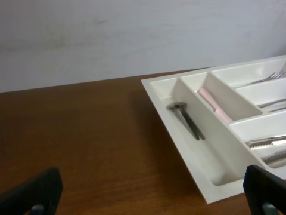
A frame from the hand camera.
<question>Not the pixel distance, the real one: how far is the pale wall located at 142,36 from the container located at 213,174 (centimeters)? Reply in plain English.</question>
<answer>The distance of the pale wall located at 142,36 from the container located at 213,174 is about 43.9 cm.</answer>
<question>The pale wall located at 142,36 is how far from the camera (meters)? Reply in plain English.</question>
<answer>The camera is separated from the pale wall located at 142,36 by 0.575 m.</answer>
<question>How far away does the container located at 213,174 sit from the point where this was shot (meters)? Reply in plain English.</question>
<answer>The container located at 213,174 is at a depth of 0.283 m.</answer>
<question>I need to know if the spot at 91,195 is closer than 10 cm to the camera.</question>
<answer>No.</answer>
